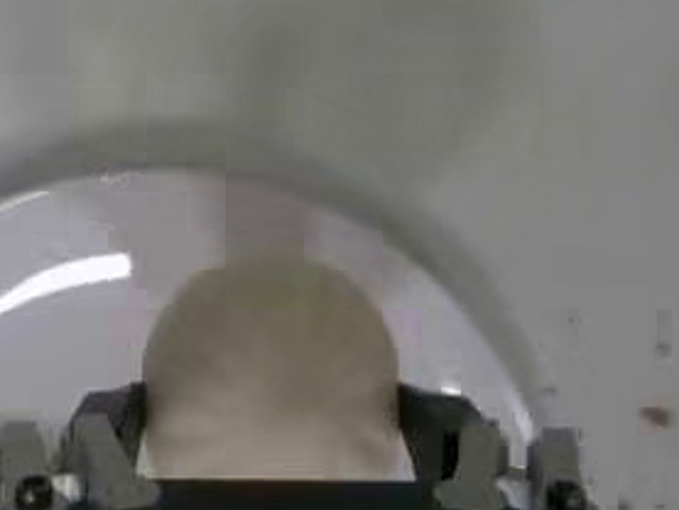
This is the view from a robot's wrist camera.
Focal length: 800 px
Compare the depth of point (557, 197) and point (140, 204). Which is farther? Point (557, 197).
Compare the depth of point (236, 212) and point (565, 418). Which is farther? Point (565, 418).
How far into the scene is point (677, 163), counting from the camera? 41.3 centimeters.
